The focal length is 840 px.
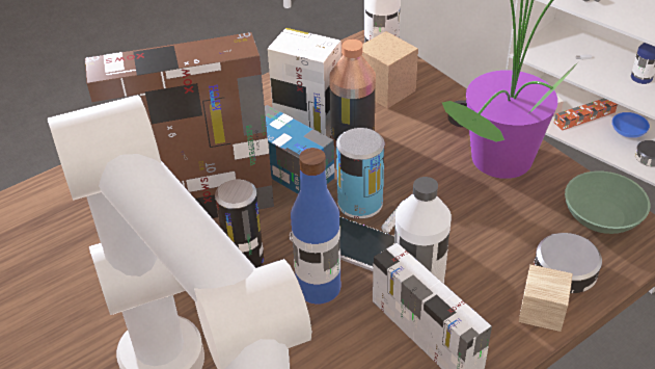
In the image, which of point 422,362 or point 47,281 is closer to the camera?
point 422,362

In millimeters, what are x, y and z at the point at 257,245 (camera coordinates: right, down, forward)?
(-93, 82, 1119)

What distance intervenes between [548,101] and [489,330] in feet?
1.33

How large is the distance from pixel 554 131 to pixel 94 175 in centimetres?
198.5

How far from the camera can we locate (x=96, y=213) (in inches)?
32.43

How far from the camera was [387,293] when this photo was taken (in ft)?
3.47

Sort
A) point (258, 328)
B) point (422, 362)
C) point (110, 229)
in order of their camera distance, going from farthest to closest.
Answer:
point (422, 362) > point (110, 229) > point (258, 328)

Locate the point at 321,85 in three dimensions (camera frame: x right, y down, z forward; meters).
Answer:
(-0.009, -0.149, 1.272)

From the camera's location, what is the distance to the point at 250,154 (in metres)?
1.16

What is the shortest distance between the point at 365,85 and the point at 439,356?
42.9cm

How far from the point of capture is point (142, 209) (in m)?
0.75

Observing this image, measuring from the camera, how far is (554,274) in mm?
1061

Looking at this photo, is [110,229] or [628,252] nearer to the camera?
[110,229]

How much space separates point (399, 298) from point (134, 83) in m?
0.42

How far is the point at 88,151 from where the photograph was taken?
750mm

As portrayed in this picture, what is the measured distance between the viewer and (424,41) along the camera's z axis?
2315 millimetres

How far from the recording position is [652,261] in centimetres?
114.4
